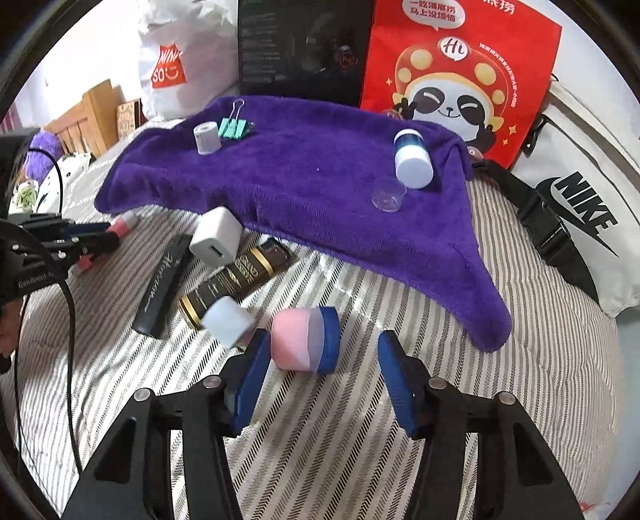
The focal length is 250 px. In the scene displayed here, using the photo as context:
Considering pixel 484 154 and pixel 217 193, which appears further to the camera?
pixel 484 154

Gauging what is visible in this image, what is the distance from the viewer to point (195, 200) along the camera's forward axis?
0.556 feet

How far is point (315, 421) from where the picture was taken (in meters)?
0.11

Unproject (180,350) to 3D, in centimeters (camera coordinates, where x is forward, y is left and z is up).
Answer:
(12.3, 8.6, -4.7)

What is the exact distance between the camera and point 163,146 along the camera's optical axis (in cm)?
21.2

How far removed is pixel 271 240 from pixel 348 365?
94mm

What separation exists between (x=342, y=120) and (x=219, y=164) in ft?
0.52

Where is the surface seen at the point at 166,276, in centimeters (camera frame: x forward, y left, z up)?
(13.9, 10.6, -0.3)

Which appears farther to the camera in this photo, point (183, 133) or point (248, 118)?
point (248, 118)

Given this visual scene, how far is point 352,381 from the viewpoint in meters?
0.12

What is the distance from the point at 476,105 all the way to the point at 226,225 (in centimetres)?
30.7

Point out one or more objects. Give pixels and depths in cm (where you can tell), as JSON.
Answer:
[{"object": "blue-and-white bottle", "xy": [411, 157], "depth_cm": 19.1}, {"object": "tape roll", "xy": [206, 138], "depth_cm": 22.4}, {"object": "purple towel", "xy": [300, 188], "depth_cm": 20.3}, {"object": "pale blue cap", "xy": [228, 322], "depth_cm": 11.7}, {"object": "clear cup", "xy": [388, 193]}, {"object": "green binder clip", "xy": [232, 127], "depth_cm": 25.2}]

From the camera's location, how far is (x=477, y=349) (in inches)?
5.26

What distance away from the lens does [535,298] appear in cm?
16.0

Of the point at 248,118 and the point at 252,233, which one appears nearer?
the point at 252,233

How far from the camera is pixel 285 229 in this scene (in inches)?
6.34

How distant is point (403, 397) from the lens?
7.4cm

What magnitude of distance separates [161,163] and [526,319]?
0.38 m
